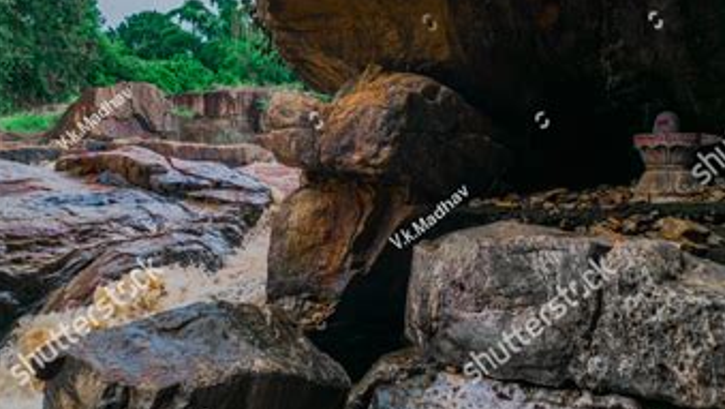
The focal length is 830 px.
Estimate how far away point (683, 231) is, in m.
4.732
